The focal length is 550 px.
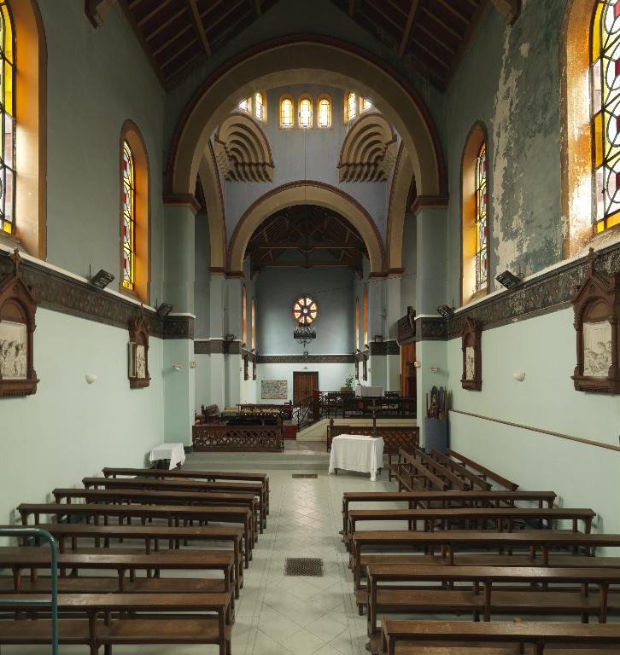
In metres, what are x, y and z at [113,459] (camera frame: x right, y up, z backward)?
(-3.28, -2.20, -9.25)

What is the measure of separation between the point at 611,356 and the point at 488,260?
450 cm

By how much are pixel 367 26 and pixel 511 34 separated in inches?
201

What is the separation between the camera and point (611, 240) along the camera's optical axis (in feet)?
18.1

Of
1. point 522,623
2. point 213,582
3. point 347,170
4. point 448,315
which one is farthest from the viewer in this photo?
point 347,170

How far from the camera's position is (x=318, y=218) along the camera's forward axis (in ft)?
86.7

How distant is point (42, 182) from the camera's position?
6.89m

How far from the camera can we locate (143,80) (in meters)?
11.2

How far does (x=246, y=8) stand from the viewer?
12.3 metres

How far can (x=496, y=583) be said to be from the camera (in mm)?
5328

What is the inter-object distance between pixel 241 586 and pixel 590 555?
3648 millimetres

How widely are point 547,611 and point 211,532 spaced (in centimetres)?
285

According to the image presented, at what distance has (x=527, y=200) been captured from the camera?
7844mm

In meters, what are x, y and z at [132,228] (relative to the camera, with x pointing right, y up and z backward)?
(-3.57, 2.01, -11.18)

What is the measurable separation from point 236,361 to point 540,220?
15196 millimetres

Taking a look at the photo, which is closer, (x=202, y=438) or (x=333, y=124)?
(x=202, y=438)

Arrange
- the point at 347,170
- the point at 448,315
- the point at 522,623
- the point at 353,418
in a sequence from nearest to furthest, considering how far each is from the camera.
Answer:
the point at 522,623 < the point at 448,315 < the point at 353,418 < the point at 347,170

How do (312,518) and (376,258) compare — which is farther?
(376,258)

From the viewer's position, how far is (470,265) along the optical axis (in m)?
11.1

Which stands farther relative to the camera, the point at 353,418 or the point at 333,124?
the point at 333,124

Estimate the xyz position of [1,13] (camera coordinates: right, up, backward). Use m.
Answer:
(-3.64, 3.71, -6.54)

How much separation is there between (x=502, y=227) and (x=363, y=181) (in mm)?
12082

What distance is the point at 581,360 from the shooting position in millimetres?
5988
